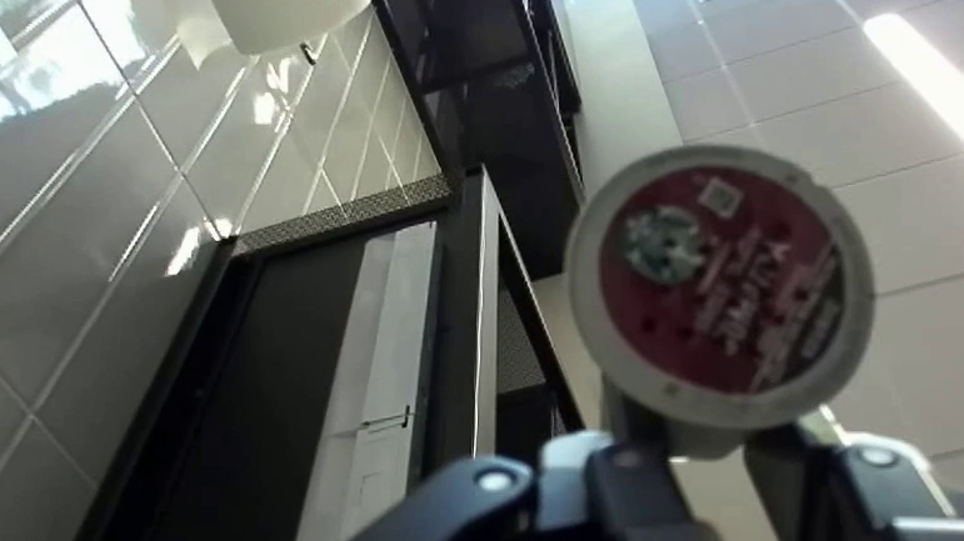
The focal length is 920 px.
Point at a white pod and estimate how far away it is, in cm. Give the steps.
Pixel: (722, 284)
Endpoints: (586, 350), (857, 223)
Size in the image = √((857 - 586)² + (350 - 223)²) = 299 px
True size ≈ 4.6 cm
Depth = focal length · true size / size in the image = 920 · 4.6 / 299 = 14.2 cm
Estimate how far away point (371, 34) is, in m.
1.906
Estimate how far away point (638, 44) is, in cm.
353.0
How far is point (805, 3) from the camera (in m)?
3.391
